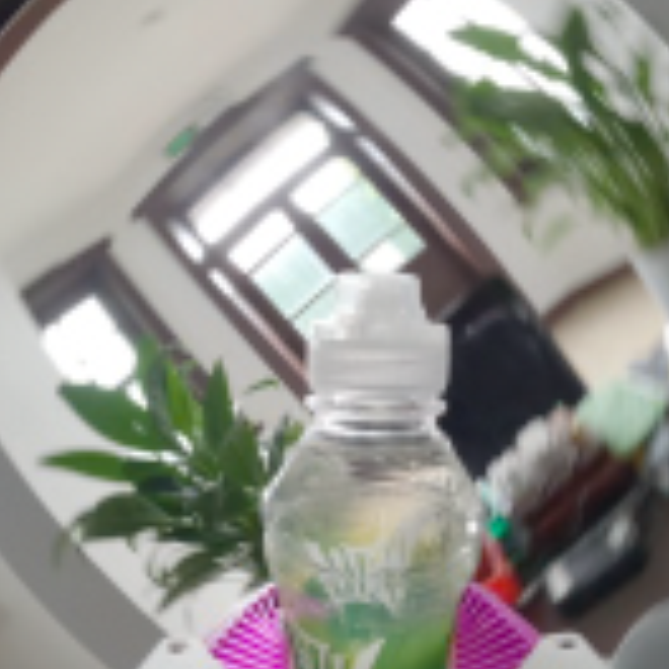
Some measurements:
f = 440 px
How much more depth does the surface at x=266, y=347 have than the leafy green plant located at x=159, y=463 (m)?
~3.1 m
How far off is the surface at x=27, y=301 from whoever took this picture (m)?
~3.0 m
